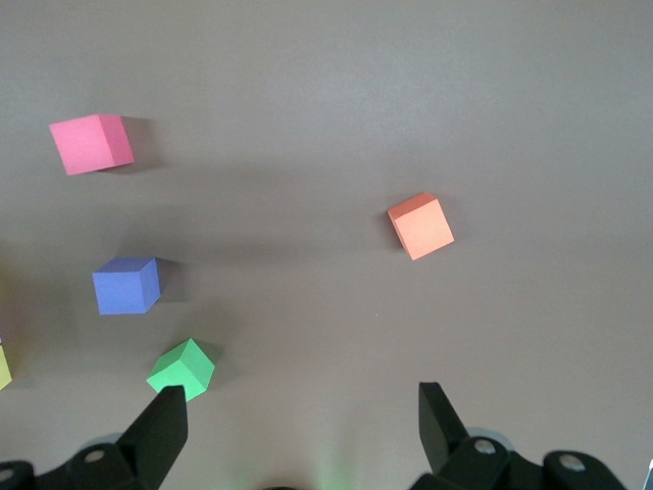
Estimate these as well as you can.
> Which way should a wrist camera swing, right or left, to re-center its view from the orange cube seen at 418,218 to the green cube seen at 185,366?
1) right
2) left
2
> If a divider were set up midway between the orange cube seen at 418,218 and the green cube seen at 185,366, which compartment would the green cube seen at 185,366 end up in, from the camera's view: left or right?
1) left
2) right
1
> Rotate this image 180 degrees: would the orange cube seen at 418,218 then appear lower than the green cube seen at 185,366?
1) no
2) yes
2
